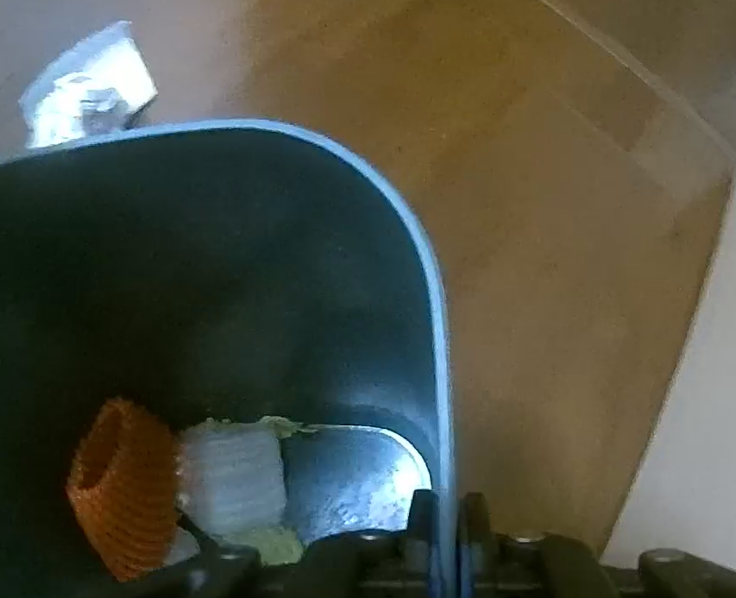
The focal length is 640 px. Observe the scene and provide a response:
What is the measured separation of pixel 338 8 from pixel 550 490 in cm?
56.4

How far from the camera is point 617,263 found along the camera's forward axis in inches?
26.31

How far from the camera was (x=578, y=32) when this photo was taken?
0.81 m

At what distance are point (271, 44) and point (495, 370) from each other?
410 mm

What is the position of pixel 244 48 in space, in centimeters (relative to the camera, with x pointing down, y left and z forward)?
(-26.3, 13.5, 65.4)

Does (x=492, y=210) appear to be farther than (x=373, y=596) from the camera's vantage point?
Yes

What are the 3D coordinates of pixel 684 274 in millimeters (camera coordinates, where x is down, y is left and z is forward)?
(-32, -357, 691)

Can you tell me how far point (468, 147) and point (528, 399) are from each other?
0.27 meters

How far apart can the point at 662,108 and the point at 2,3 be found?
0.83 meters

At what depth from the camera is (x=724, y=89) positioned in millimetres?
862

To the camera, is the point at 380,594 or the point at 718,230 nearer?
the point at 380,594

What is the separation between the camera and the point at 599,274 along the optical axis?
0.66 metres

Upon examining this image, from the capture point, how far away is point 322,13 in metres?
0.70

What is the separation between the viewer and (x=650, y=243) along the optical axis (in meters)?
0.69

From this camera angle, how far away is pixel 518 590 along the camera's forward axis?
0.304ft

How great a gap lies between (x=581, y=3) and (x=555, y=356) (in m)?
0.54

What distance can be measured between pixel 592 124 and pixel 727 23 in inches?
19.01

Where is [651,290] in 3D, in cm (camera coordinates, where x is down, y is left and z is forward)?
(-1.3, -30.3, 66.9)

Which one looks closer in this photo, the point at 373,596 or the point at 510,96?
the point at 373,596

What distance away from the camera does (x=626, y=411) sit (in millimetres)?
604

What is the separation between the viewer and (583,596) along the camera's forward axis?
7.6 cm
